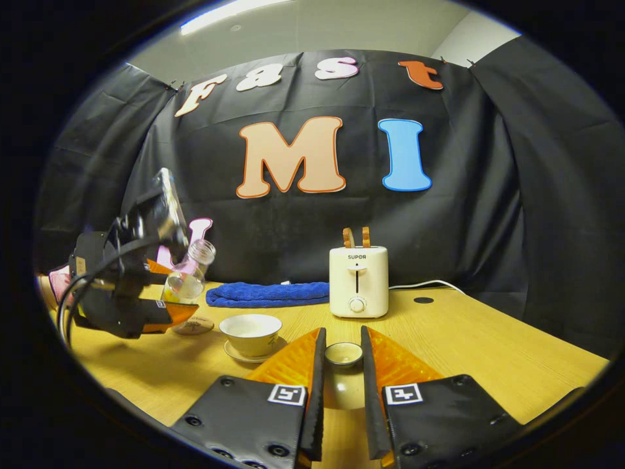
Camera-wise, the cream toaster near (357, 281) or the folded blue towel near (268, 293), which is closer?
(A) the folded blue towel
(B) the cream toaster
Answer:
(B)
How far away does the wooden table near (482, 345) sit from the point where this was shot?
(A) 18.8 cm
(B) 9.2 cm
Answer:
(A)
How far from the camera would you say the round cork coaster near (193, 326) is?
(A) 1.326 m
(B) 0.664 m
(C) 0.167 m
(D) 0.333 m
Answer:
(D)
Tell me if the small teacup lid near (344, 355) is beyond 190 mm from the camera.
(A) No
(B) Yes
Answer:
(A)
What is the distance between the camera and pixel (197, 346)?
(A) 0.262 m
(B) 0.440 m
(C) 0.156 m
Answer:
(A)
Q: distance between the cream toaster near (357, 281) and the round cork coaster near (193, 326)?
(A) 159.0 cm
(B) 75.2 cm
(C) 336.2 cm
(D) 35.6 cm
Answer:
(D)
